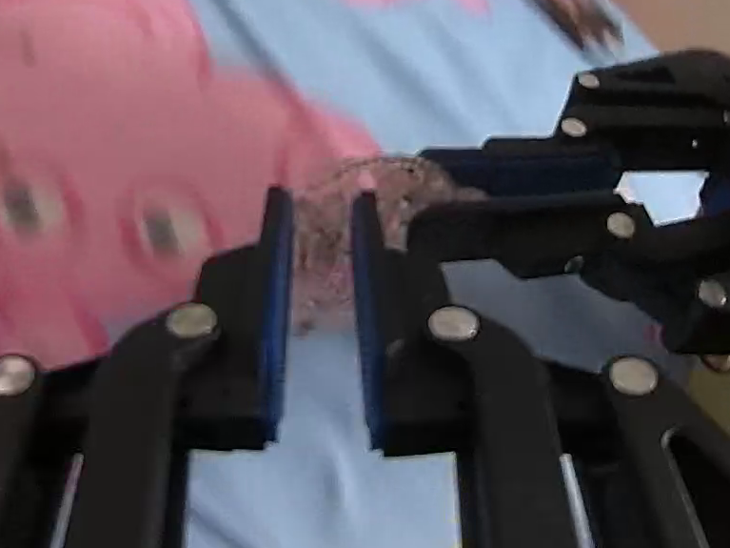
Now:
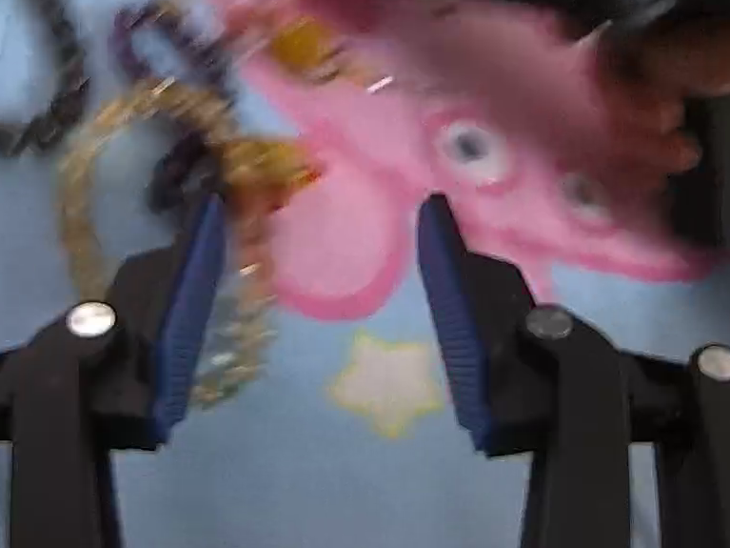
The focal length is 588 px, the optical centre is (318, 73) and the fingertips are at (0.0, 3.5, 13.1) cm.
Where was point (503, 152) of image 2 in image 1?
[58, 200]
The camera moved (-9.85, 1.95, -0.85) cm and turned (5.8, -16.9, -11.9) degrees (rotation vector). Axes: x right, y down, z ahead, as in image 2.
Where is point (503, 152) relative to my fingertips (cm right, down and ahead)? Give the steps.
Match in image 1: (58, 200)
Lens distortion: too large to triangulate
Estimated depth ≈ 18.9 cm
Right of the camera ≈ 6.2 cm
Down from the camera ≈ 2.7 cm
Offset = (right, down, depth) - fingertips = (6.2, 2.7, 18.9) - (0.0, 3.5, 13.1) = (6.2, -0.8, 5.8) cm
Between the fingers? no
